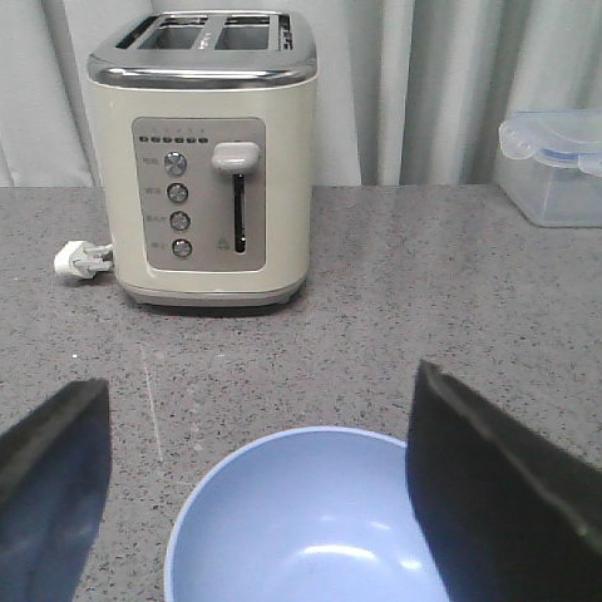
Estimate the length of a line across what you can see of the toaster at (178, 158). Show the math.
True size ≈ 14.1 cm
Edge pixels: (98, 158), (311, 158)
Apparent size = 311 − 98 = 213 px
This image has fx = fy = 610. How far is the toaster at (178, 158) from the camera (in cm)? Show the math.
Depth = focal length × true size / apparent size = 610 × 14.1 / 213 = 40.4 cm
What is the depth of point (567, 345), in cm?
42.9
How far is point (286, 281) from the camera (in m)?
0.446
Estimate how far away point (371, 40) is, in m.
0.613
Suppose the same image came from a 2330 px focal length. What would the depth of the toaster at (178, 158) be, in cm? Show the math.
Depth = focal length × true size / apparent size = 2330 × 14.1 / 213 = 154.2 cm
